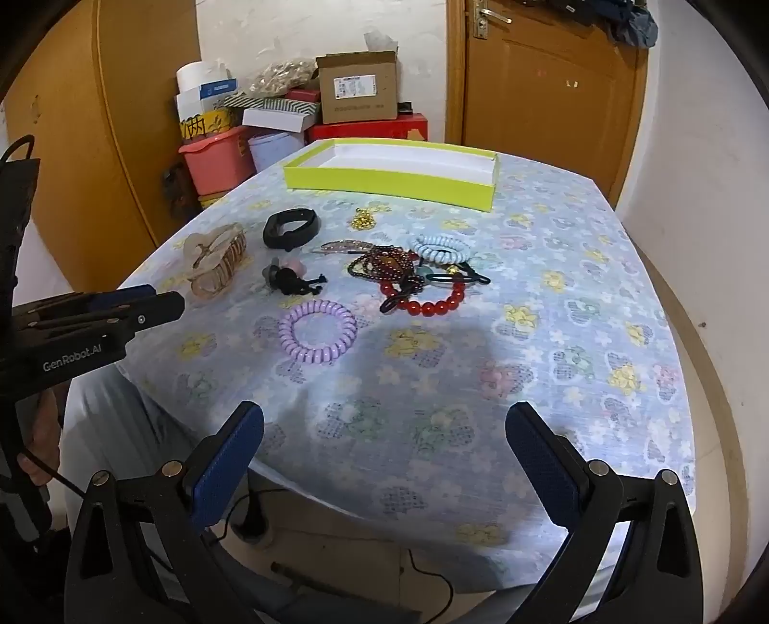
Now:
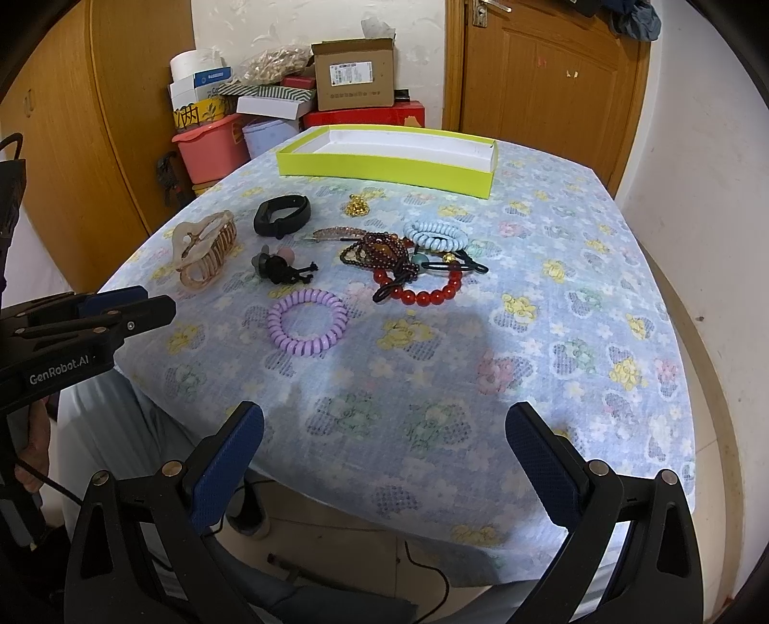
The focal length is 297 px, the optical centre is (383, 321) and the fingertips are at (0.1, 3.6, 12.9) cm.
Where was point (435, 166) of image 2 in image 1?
[438, 180]
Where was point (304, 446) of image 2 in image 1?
[314, 450]
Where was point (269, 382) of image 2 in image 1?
[280, 389]
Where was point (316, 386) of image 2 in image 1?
[326, 392]
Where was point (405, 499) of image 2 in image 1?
[412, 499]
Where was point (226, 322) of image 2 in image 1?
[237, 331]
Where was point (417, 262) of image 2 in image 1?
[422, 274]
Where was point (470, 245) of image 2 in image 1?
[472, 257]
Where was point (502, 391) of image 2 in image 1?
[504, 397]
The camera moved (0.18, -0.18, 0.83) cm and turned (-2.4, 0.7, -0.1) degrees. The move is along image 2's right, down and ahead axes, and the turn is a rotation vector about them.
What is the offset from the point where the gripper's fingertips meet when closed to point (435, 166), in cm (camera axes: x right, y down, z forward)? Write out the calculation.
In image 1: (438, 180)
Lens distortion: too large to triangulate
Depth ≈ 28.4 cm
Right of the camera ≈ 5.6 cm
Down from the camera ≈ -16.8 cm
Offset = (right, down, depth) - fingertips = (5.6, -16.8, 28.4) - (0.1, 3.6, 12.9) = (5.5, -20.4, 15.5) cm
If I closed now, would that point be between the fingertips? no
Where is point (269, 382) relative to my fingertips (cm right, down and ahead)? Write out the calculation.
In image 1: (280, 389)
Lens distortion: small
With the camera's turn undone = (280, 389) rotated by (2.4, -0.7, 0.1) degrees = (277, 376)
Parallax in x = 277 - 269 = 8 px, too small to triangulate
Depth ≈ 16.1 cm
Right of the camera ≈ -6.6 cm
Down from the camera ≈ 3.5 cm
Offset = (right, down, depth) - fingertips = (-6.6, 3.5, 16.1) - (0.1, 3.6, 12.9) = (-6.7, -0.1, 3.2) cm
If I closed now, would that point be between the fingertips? no
